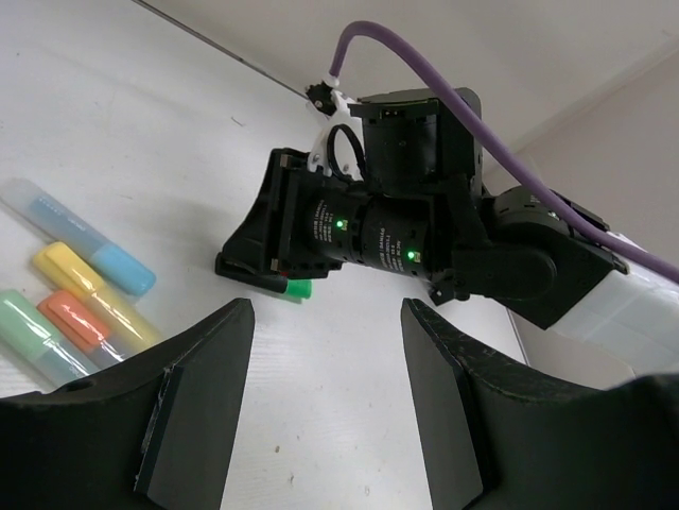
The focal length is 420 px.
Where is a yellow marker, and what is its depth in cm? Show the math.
Pixel: (62, 266)
Edge pixels: (88, 308), (108, 286)
Apparent size = √((108 - 88)² + (308 - 286)²) = 30 px
True size ≈ 2.0 cm
Depth = focal length · true size / apparent size = 420 · 2.0 / 30 = 28.0 cm
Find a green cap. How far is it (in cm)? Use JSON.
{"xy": [27, 329], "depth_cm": 25.5}
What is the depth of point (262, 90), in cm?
57.6
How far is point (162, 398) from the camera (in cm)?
7.5
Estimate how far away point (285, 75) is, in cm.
63.3
